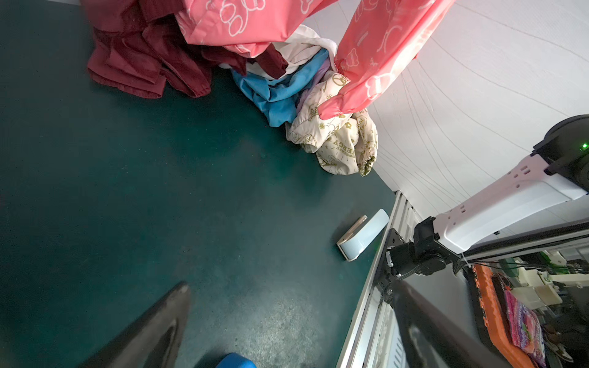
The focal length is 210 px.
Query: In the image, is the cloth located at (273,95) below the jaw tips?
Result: no
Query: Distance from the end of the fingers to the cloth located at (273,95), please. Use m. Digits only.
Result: 0.427
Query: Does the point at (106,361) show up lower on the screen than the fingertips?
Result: yes
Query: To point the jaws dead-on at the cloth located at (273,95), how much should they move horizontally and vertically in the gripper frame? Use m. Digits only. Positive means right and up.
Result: -0.037, 0.039
